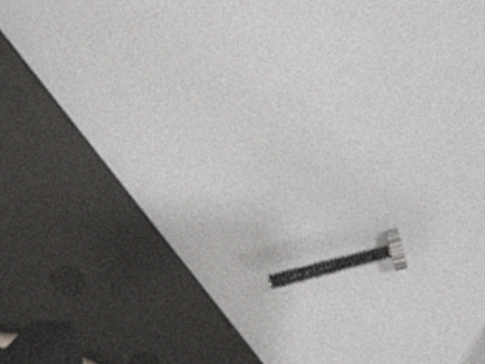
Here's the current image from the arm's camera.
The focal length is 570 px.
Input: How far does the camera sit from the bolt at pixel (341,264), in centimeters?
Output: Approximately 12.8 centimeters.
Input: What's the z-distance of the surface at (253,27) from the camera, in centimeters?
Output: Approximately 11.9 centimeters.
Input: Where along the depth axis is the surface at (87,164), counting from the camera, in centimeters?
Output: Approximately 13.1 centimeters.
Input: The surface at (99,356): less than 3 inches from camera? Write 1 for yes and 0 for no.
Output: 0
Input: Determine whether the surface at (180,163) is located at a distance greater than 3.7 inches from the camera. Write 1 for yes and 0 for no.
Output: 1
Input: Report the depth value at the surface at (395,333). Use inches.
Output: Approximately 5.5 inches.
